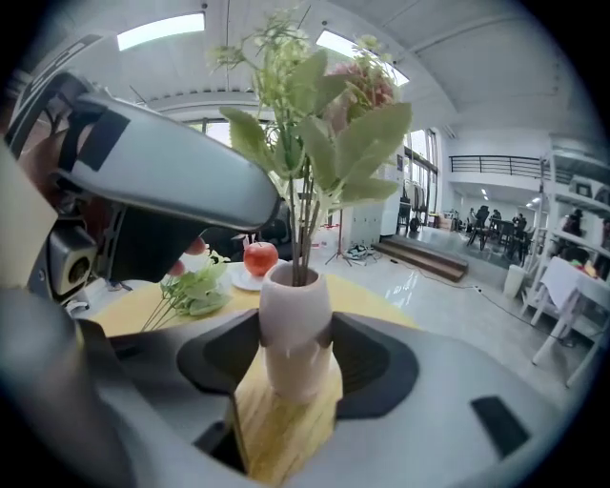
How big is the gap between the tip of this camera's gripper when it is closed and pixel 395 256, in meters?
2.823

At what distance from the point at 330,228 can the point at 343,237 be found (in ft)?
1.313

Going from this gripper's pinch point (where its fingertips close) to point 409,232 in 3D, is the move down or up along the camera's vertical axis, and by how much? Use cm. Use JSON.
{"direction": "up", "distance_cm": 34.3}

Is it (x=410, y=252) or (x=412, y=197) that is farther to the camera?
(x=412, y=197)

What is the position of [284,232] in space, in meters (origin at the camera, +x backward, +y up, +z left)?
(-1.743, 0.131, 0.179)

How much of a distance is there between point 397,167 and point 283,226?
366.5cm

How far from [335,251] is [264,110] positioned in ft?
8.972

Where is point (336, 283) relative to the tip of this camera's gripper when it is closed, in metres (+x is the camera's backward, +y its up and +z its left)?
(-0.209, -0.040, -0.093)

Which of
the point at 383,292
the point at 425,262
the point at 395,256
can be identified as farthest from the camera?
the point at 395,256

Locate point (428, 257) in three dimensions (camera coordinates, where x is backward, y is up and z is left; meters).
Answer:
(-1.920, -0.250, -2.154)

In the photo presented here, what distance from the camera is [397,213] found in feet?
9.606

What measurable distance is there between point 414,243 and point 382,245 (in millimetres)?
634

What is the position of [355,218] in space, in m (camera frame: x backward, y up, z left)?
(-2.510, 0.441, -1.020)

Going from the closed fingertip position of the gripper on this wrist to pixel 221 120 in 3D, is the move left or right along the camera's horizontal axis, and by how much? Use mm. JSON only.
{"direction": "left", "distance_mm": 1370}

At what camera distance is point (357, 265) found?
208.3 cm

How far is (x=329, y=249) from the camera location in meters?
2.448

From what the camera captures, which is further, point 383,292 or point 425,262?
point 425,262

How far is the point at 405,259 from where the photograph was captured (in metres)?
2.139

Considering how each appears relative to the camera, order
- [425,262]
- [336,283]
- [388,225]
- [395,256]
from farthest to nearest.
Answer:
[388,225] > [395,256] > [425,262] > [336,283]

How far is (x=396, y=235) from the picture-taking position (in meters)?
2.964

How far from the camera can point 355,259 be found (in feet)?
7.406

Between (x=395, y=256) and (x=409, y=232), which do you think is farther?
(x=409, y=232)

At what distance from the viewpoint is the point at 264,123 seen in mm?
2167

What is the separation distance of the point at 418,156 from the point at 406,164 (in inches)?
39.42

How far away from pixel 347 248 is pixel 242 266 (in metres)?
2.475

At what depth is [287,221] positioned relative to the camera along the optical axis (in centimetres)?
175.0

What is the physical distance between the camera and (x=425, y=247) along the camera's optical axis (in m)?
2.147
